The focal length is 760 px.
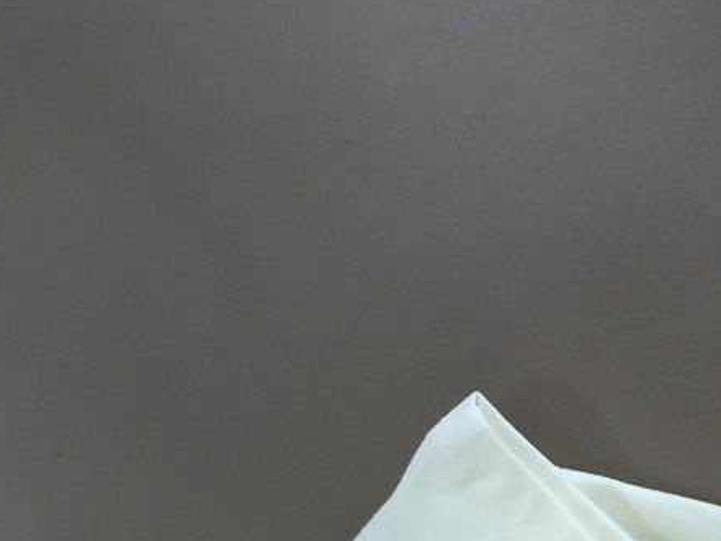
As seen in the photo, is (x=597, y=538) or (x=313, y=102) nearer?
(x=597, y=538)

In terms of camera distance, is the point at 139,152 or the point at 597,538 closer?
the point at 597,538

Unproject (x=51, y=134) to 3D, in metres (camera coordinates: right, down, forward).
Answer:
(-0.117, -0.052, 0.298)

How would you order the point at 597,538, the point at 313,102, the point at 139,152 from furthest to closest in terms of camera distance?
the point at 139,152, the point at 313,102, the point at 597,538

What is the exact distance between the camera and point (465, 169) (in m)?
0.24

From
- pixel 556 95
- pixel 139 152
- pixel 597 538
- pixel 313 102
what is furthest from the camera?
pixel 139 152

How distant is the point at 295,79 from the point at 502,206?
87 millimetres

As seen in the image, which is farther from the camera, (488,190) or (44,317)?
(44,317)

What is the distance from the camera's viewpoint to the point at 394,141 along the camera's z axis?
0.25 m

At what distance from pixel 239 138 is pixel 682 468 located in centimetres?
18.1

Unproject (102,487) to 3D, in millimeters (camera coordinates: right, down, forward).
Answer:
(-91, 77, 277)

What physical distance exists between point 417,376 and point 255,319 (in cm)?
6.0

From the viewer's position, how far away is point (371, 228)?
252 millimetres

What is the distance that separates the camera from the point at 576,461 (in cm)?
22.4

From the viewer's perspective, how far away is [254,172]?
0.27 metres

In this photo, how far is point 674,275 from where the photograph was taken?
219 millimetres

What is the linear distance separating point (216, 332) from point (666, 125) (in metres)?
0.16

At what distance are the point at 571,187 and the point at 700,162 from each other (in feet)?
0.13

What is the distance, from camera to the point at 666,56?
22.5 cm

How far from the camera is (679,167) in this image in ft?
0.73

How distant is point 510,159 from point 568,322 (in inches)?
2.17

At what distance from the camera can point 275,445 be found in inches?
10.12

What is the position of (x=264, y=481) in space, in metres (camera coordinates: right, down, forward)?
(-0.032, 0.070, 0.257)
